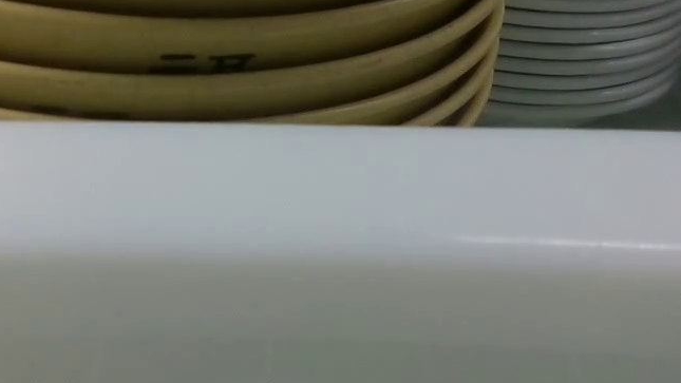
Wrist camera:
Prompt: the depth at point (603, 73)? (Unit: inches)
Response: Roughly 14.5in.

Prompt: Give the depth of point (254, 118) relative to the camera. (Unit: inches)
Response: I'd say 7.7in.

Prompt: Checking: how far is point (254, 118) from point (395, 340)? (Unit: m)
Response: I'd say 0.069m.

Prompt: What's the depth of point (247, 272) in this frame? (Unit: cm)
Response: About 13.0cm from the camera.

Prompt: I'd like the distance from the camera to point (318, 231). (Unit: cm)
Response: Close to 12.9cm.

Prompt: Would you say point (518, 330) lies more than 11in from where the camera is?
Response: No.

